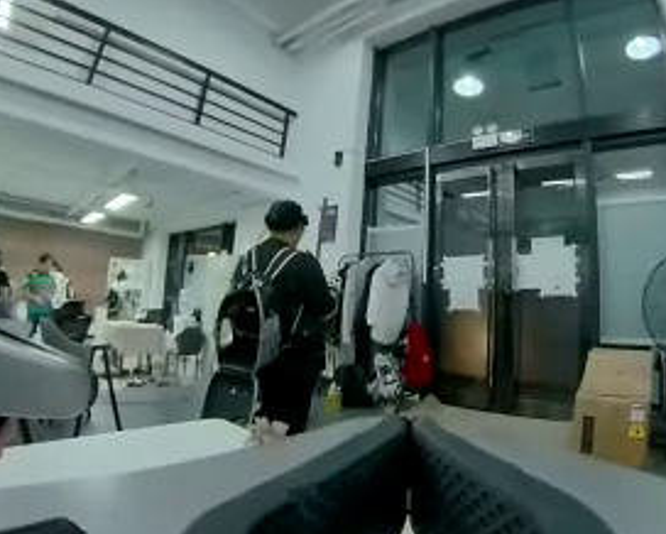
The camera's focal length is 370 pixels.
From the camera, how far is the spot at pixel <625, 45> (metres)? Digits only. -> 2.69
distance from the spot at pixel <623, 309> to the spot at pixel <250, 111> (metres)? Digits only. -> 5.31
Which has the larger distance to the camera, the spot at pixel <250, 111> or the spot at pixel <623, 309>? -> spot at pixel <250, 111>
Compute the norm of the vector from the spot at pixel <214, 94> to the spot at pixel <410, 113>. I need it in metres. Digits only. -> 2.70
The spot at pixel <603, 297> — depth (metres)? Digits only. -> 2.81
Range to the spot at pixel <214, 94> (metres)? Digits only. -> 4.80
the spot at pixel <654, 197> or the spot at pixel <410, 113> nearer to camera -> spot at pixel <654, 197>
how far is it the spot at pixel <654, 197> to the spot at pixel <603, 297>
I need it in metres. Digits only. -> 1.06
